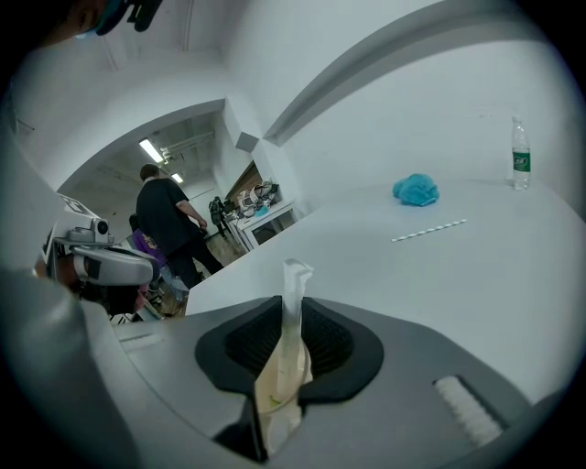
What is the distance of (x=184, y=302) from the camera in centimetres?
173.2

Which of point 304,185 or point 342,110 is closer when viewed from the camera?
point 342,110

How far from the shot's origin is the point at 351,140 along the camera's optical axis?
79.0 cm

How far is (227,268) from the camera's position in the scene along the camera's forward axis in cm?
48.4

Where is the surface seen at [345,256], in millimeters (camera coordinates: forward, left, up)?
(299, -118, -57)

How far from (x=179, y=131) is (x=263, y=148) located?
3.086m

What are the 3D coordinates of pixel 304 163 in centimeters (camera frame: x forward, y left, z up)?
(126.0, -10.8, 65.2)

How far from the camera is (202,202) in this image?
4867mm

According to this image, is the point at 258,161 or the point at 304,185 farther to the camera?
the point at 258,161

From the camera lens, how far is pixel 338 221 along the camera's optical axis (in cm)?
48.1

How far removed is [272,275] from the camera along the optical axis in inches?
13.69

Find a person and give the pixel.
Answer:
(169, 221)

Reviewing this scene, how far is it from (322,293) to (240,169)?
9.675 feet

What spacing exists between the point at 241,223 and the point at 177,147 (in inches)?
119.01

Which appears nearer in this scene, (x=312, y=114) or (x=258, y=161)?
(x=312, y=114)

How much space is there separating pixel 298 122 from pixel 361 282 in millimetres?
1331

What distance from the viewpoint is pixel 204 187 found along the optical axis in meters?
4.822

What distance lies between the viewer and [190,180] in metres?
4.504
